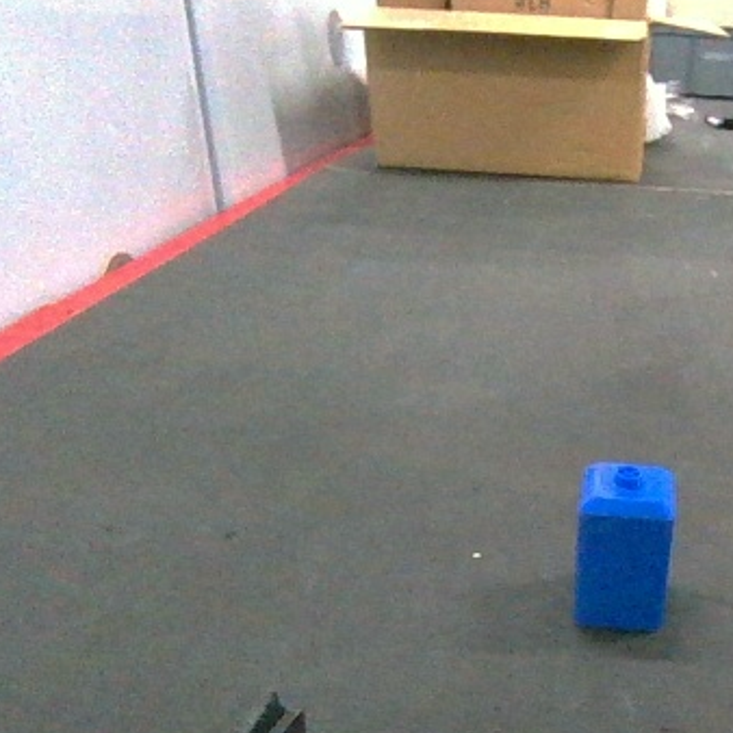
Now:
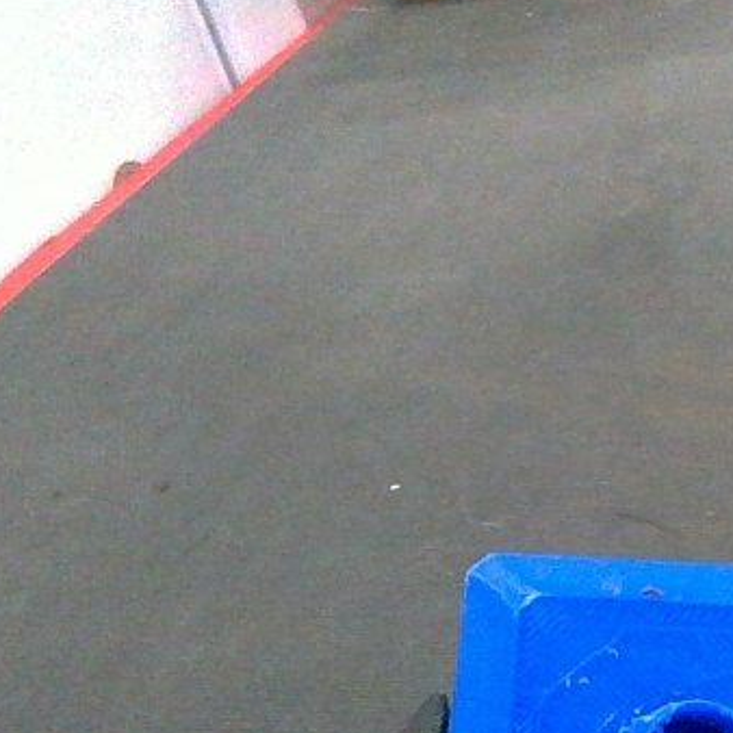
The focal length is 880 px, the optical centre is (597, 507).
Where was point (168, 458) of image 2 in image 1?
[228, 510]
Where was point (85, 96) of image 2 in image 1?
[100, 188]
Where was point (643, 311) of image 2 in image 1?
[672, 442]
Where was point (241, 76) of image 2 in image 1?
[228, 204]
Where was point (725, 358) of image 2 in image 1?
out of view
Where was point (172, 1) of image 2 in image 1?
[186, 125]
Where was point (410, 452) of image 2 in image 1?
[484, 528]
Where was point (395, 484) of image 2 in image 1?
[476, 553]
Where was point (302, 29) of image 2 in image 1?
[284, 175]
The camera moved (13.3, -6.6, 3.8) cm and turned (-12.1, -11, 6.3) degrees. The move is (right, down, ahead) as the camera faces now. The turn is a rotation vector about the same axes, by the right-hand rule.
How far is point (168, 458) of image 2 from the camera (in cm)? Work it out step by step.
Same point in image 1: (228, 510)
Lens distortion: small
Corrected for the turn = (228, 510) rotated by (12.1, 11, -6.3) degrees = (402, 357)
Shift in x = 402 - 168 = 234 px
Pixels from centre = 402 - 597 = -195 px
Depth = (focal length * move right - pixels from centre * move ahead) / shift = (880 * 13.3 - (-195) * 3.8) / 234 = (11704 - (-741)) / 234 = 12445 / 234 = 53.2 cm
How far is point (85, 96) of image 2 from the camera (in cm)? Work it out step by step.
Same point in image 1: (100, 188)
Lens distortion: small
Corrected for the turn = (100, 188) rotated by (12.1, 11, -6.3) degrees = (228, 49)
Shift in x = 228 - 85 = 143 px
Pixels from centre = 228 - 597 = -369 px
Depth = (focal length * move right - pixels from centre * move ahead) / shift = (880 * 13.3 - (-369) * 3.8) / 143 = (11704 - (-1402.2)) / 143 = 13106.2 / 143 = 91.7 cm
